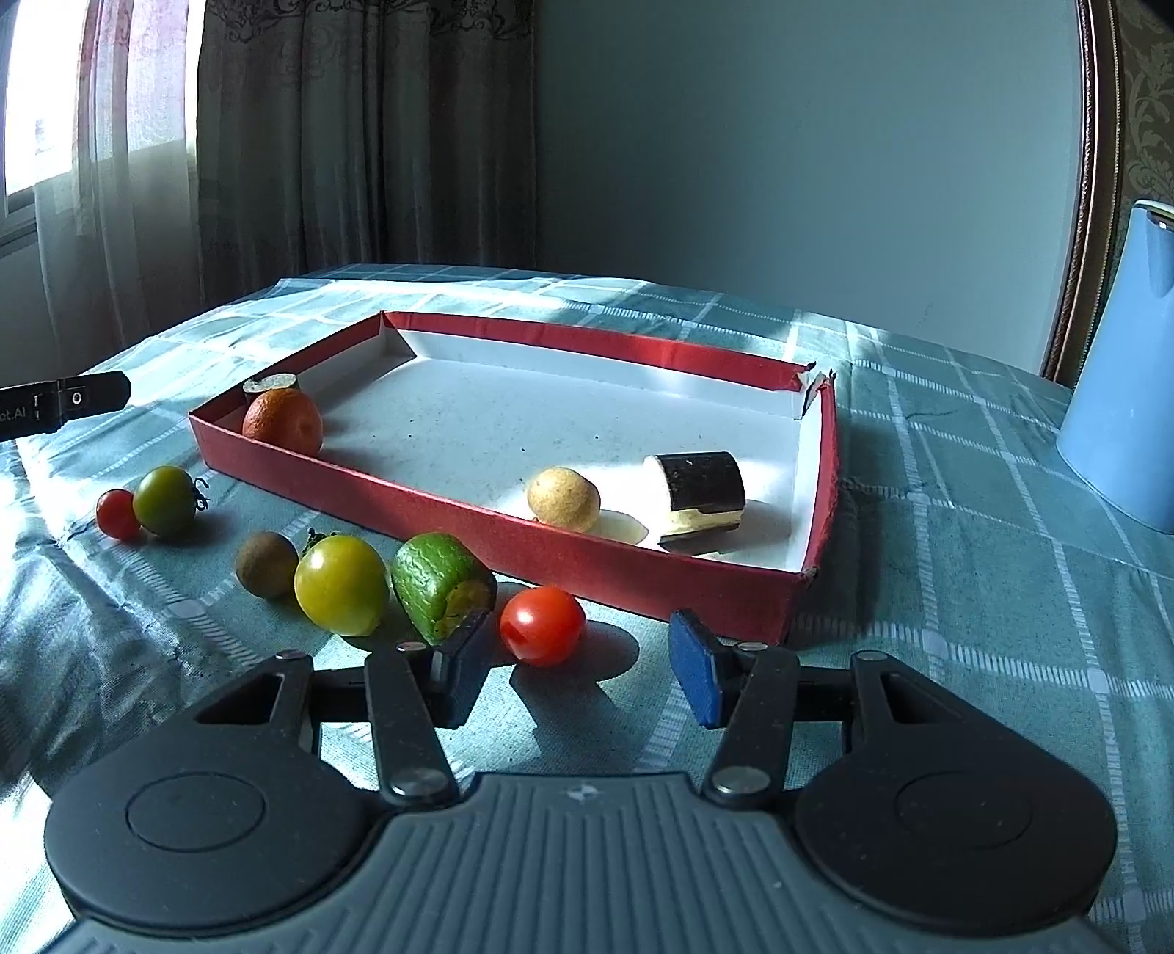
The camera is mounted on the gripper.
The red tomato @ (544, 621) less wide than 0.52 inches?

no

Of the tan round fruit @ (560, 494) and the green tomato @ (340, 577), which has the smaller depth?

green tomato

How far is the red tomato @ (544, 621) from where the picture was taken in inches? Leave out the unit.

6.5

